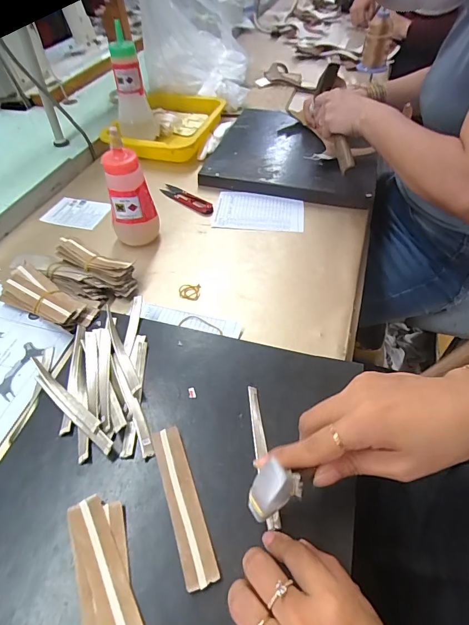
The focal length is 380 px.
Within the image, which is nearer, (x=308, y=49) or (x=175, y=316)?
(x=175, y=316)

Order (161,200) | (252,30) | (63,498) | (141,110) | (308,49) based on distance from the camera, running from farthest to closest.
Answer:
(252,30) > (308,49) > (141,110) > (161,200) > (63,498)

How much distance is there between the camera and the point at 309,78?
3.279ft

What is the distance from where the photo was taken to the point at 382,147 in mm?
498

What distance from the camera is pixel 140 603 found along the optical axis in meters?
0.265

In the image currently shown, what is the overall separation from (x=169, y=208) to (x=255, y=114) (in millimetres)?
347

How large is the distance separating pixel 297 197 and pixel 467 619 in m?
0.553

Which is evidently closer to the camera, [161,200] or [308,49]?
[161,200]

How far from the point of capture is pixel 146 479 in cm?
32.0

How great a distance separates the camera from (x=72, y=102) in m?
0.874

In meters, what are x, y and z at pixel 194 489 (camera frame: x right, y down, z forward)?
(-0.033, 0.148, 0.314)

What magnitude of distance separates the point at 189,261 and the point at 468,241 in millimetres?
464

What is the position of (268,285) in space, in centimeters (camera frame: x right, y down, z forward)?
(4.5, -3.6, 50.0)

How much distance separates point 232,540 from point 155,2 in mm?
978

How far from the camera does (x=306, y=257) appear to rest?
538 millimetres

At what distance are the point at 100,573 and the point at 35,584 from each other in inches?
1.88

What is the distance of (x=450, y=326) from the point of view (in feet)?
2.409

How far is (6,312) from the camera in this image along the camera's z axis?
18.59 inches

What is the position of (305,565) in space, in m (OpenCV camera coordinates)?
(0.045, 0.161, 0.239)

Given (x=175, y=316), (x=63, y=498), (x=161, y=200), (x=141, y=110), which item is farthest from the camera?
(x=141, y=110)

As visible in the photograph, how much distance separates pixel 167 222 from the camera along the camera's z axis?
23.50 inches

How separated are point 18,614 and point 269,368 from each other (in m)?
0.273

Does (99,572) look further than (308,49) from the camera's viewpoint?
No
